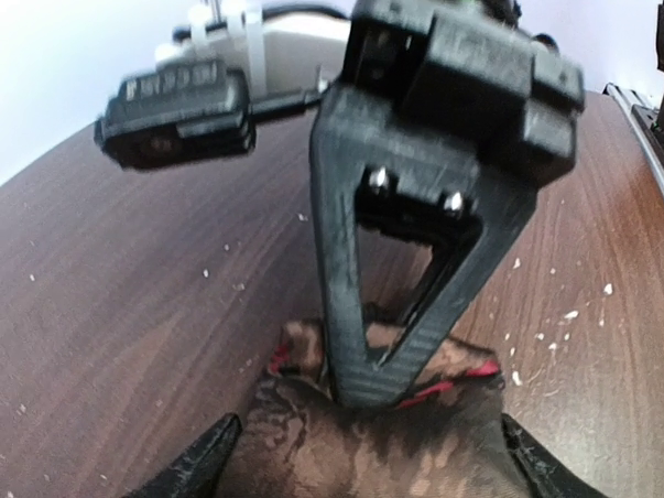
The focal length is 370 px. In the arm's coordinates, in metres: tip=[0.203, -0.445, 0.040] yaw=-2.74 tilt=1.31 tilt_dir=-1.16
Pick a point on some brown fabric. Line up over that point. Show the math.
Brown fabric: at (304, 447)
Where the gripper would land: (370, 469)
Gap right in the image ≈ -0.013 m
Gap up in the image ≈ -0.010 m, after correcting for the viewing angle (in raw pixels, the point is above the landing spot)
Image right, in the arm's axes = (cos(yaw), sin(yaw)) = (cos(-2.74), sin(-2.74)) = (-0.920, -0.391)
Image up, in the arm's axes = (-sin(yaw), cos(yaw)) = (0.391, -0.920)
Move = gap right · image right + gap up · image up = -0.013 · (-0.920, -0.391) + (-0.010) · (0.391, -0.920) = (0.008, 0.014) m
Target = tip + move = (0.203, -0.445) + (0.008, 0.014) = (0.211, -0.431) m
Length of the move = √(0.008² + 0.014²) = 0.016 m
Already lined up (within 0.02 m)? 0.016 < 0.02, so yes
